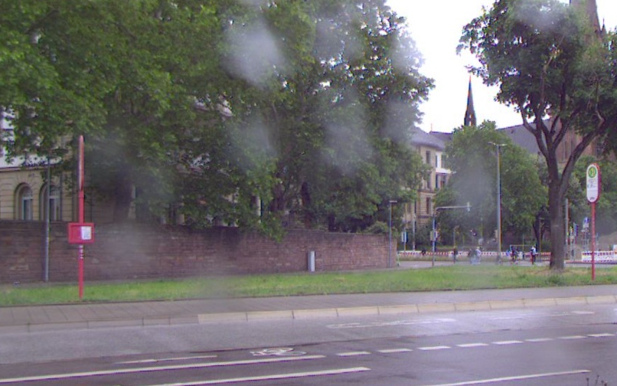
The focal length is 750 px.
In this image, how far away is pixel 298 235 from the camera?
142 feet

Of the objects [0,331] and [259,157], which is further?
[259,157]

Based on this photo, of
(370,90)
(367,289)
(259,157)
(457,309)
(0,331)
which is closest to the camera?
(0,331)

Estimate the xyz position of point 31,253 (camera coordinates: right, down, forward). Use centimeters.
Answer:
(-1048, 224, 2954)

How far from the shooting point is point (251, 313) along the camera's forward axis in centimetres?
1544

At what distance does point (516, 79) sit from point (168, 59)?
14525mm

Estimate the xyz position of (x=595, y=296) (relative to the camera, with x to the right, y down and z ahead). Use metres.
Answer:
(7.43, 2.57, 18.91)

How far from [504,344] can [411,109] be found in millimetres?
31062

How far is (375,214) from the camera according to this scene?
5883cm

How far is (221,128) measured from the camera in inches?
1358

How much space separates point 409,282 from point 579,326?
7.48m

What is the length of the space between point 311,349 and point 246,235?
28.8 metres

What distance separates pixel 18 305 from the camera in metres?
15.7

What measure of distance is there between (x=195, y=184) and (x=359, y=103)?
30.0 feet

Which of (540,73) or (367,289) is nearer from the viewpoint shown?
(367,289)

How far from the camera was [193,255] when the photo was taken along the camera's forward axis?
3613cm

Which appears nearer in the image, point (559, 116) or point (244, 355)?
point (244, 355)

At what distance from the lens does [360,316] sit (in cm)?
1563

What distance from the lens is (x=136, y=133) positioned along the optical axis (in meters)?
28.0

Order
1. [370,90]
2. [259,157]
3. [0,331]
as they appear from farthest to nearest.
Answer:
[370,90], [259,157], [0,331]

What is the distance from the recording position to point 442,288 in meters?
19.0

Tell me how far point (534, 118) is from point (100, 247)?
18.2 m

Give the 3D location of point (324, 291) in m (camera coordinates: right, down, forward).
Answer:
(0.42, 2.34, 18.59)
